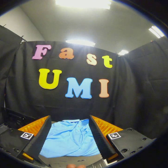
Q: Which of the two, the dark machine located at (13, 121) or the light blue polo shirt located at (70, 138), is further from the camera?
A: the dark machine
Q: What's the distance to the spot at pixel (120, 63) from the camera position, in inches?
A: approx. 45.1 in
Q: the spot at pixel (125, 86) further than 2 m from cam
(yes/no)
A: no
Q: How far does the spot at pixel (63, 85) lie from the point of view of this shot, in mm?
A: approx. 978 mm
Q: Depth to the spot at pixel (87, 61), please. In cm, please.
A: approx. 109.6 cm
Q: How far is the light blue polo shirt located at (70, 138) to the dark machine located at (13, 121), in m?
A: approx. 0.475 m
